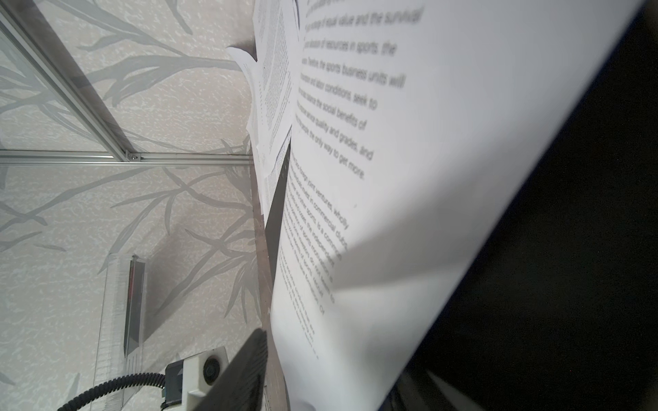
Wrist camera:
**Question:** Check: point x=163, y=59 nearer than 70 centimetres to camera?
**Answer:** yes

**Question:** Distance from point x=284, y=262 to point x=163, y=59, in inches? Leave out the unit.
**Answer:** 21.7

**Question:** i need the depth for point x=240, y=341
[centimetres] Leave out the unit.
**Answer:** 74.4

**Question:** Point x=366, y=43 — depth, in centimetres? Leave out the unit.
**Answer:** 7.9

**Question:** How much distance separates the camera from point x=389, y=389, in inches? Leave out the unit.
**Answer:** 3.2

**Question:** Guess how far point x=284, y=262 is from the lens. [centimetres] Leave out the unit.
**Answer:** 16.7

